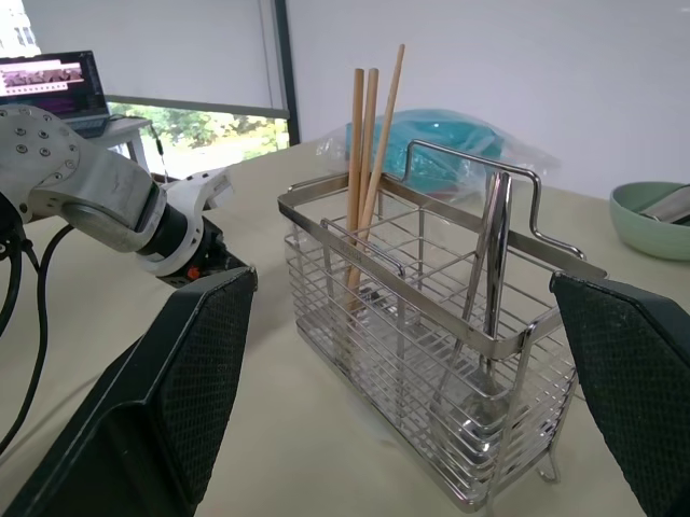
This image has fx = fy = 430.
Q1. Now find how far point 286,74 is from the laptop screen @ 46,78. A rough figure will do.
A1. 0.72 m

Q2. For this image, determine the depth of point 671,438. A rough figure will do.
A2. 0.06 m

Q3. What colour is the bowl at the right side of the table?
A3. The bowl is light green.

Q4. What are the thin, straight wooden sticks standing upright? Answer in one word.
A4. Chopsticks

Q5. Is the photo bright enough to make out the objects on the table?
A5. Yes, the scene is lit well enough to see the objects on the table clearly.

